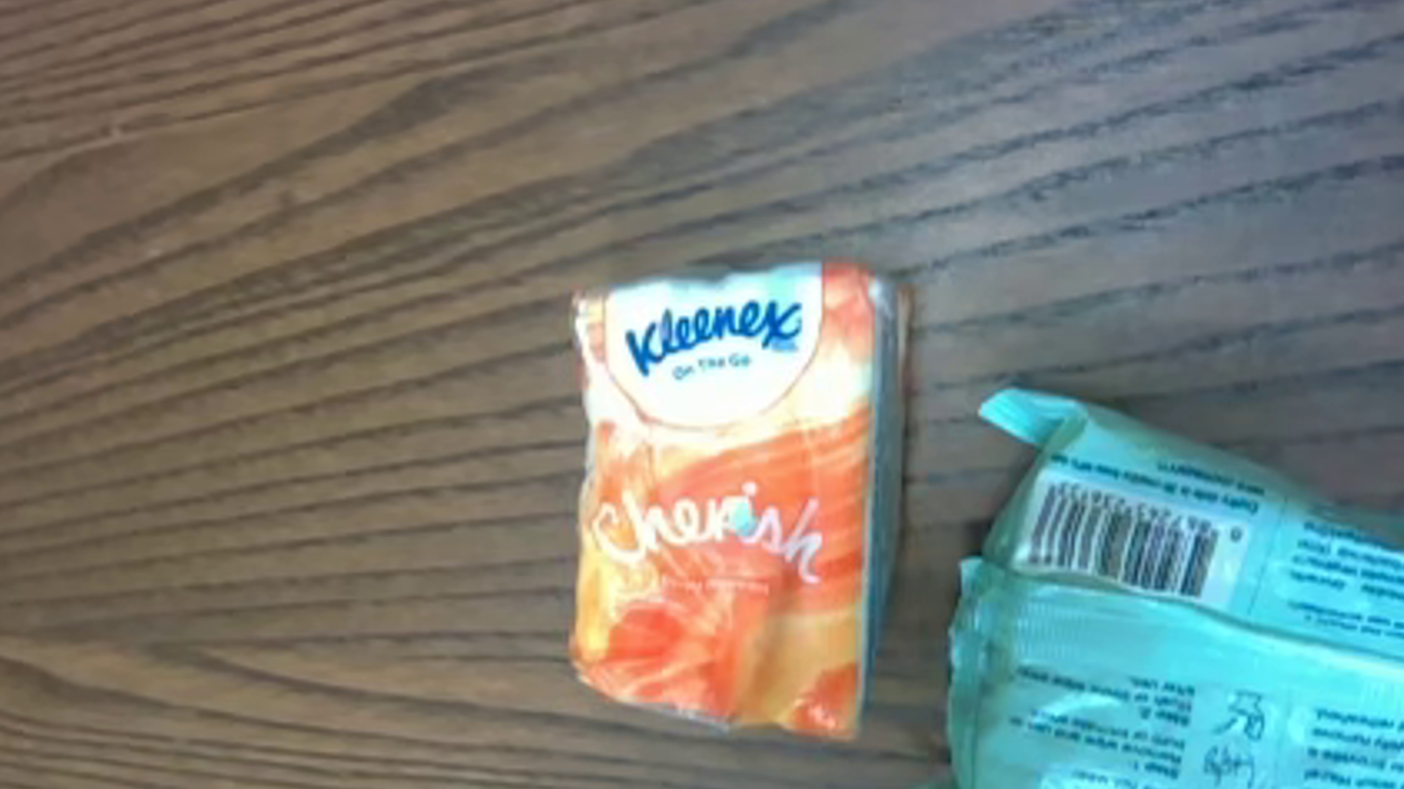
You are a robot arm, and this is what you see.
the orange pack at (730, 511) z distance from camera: 17.6 cm
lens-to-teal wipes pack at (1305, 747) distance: 15.1 cm
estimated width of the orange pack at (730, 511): 5.3 cm
